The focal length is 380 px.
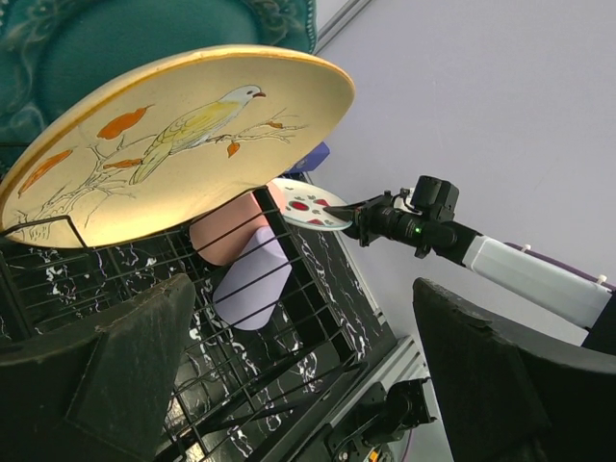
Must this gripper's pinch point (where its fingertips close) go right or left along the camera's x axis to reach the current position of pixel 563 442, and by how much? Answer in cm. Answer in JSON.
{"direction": "right", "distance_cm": 4.7}

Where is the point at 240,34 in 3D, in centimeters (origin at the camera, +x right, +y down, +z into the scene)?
(-4.2, -12.2, 22.6)

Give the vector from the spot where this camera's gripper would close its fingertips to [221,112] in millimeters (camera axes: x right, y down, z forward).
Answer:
(-46, -86, 56)

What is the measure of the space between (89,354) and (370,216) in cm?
62.6

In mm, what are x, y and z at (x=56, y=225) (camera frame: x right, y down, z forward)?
(-143, -5, 210)

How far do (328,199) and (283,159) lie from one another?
50.5 cm

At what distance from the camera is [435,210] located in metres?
0.605

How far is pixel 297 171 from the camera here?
0.853 m

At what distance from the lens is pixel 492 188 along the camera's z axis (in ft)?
2.506

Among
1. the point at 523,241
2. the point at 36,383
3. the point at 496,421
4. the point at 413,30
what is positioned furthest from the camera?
the point at 413,30

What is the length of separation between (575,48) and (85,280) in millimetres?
852

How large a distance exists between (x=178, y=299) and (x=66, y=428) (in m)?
0.061

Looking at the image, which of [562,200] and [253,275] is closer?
[253,275]

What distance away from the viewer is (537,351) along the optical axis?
0.075 metres

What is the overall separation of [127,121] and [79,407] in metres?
0.134

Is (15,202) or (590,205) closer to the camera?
(15,202)

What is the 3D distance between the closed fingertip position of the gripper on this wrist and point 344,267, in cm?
69.0

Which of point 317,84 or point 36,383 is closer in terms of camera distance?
point 36,383

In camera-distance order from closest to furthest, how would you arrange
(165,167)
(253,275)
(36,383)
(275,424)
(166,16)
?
(36,383) < (166,16) < (165,167) < (253,275) < (275,424)

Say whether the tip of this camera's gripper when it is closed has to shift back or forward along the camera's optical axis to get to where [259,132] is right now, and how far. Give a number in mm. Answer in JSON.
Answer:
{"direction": "forward", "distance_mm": 106}

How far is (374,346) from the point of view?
2.571ft

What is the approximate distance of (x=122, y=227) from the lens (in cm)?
26.1

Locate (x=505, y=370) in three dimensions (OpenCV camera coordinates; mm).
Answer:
(43, 30, 81)

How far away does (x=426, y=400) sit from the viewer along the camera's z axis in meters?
0.550

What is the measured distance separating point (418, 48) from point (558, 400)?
871 mm

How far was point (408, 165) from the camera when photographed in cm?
85.1

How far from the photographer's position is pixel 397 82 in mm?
835
